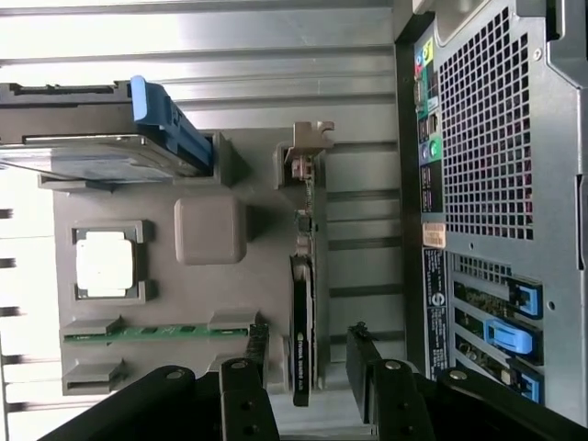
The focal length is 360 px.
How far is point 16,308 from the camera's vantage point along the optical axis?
29.4 cm

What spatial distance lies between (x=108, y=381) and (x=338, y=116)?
273 millimetres

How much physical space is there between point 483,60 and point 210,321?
24.8 centimetres

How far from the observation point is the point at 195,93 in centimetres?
29.4

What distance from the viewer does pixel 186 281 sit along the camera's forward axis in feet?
0.954

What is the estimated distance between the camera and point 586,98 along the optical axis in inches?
5.21

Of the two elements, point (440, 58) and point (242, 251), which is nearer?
point (242, 251)

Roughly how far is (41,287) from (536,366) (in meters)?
0.342

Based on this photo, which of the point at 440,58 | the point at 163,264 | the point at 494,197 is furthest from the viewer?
the point at 163,264

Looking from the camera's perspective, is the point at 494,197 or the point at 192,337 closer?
the point at 494,197

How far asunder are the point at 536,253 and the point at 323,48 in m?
0.225

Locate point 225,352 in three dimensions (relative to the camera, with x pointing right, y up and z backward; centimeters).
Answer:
(-5.4, -10.2, -29.0)

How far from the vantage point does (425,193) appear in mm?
274

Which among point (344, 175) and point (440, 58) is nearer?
point (440, 58)

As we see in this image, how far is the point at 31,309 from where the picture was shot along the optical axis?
29.4 cm

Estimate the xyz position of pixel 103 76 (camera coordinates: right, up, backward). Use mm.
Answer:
(-154, 121, -291)

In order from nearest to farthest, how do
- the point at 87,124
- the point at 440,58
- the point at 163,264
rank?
the point at 87,124 → the point at 440,58 → the point at 163,264

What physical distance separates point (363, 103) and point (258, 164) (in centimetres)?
10.0

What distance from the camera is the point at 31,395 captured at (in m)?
0.296

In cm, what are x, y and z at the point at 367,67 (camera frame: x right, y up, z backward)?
(6.2, 13.0, -29.7)

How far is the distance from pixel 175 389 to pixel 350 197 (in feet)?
0.762

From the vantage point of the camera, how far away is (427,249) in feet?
0.937

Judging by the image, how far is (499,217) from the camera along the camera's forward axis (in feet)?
0.603
